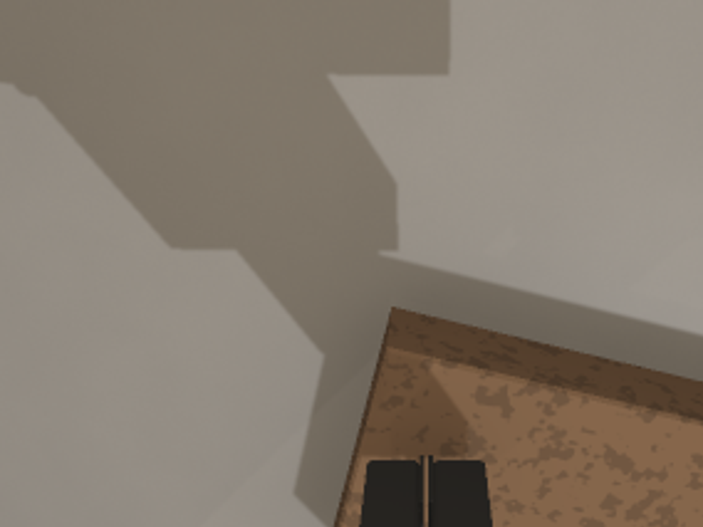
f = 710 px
What's the depth to the box at (679, 503)? Its depth is about 14.4 cm.
How much distance lies between the surface at (674, 119) and the box at (679, 503), point to point? ~8.1 cm
Distance to the surface at (157, 513) exceeds distance to the surface at (441, 387) by how much? 4.6 cm more distance.
hey which is further back, the surface at (110, 449) or the surface at (379, 424) The surface at (110, 449) is the more distant one.
